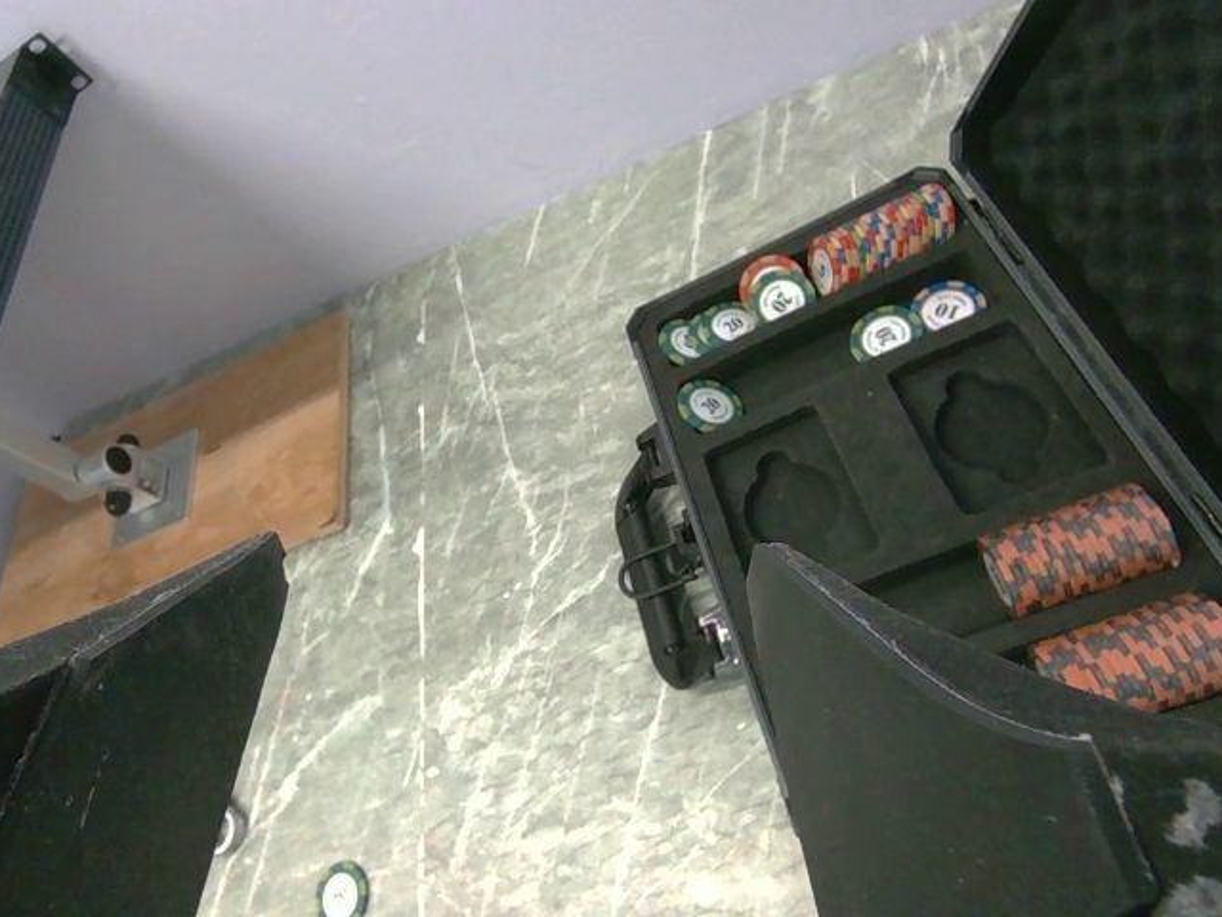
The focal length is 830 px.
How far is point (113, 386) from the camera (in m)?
0.89
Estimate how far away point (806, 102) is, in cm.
62.4
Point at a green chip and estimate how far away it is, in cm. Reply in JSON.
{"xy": [884, 329], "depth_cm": 47.1}
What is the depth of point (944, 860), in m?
0.08
